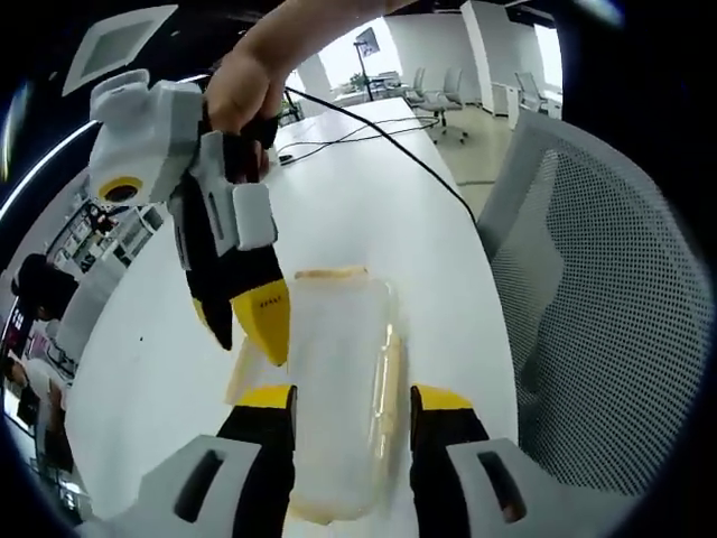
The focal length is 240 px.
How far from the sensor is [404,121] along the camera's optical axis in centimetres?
73.9

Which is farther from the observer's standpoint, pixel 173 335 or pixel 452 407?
pixel 173 335

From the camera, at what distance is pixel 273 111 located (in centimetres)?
13.3

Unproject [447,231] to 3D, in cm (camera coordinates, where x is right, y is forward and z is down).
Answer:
(12.1, 29.3, -6.0)

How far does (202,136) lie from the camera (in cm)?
8.5

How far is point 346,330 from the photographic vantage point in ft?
0.772

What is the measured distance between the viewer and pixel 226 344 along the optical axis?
16.6cm

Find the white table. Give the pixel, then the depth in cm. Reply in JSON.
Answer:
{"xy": [370, 191], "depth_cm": 41.1}

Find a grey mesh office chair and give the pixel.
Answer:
(605,303)

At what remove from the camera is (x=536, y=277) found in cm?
20.5

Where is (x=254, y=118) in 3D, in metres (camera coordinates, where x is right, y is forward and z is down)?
(-0.071, 0.128, -0.111)

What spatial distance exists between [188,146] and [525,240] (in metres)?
0.310

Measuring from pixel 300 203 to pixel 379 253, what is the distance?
0.241 m

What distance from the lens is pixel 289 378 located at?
0.212 meters

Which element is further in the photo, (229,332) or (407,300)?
(407,300)

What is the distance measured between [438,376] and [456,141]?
10.325 feet

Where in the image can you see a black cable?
(390,140)

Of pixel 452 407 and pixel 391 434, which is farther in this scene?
pixel 391 434

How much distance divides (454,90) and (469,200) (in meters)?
1.612

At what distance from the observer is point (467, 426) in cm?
6.3
